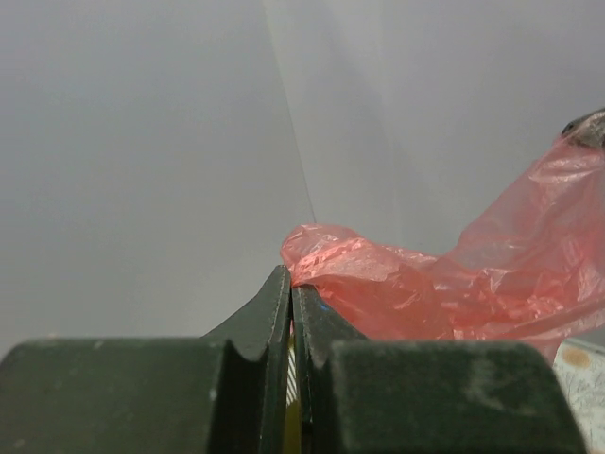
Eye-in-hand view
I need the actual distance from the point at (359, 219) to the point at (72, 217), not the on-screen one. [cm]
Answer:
Around 60.2 cm
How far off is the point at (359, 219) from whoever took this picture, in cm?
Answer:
Around 90.2 cm
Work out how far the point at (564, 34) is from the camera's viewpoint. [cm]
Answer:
Around 48.2 cm
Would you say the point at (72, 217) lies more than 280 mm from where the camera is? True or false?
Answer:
True
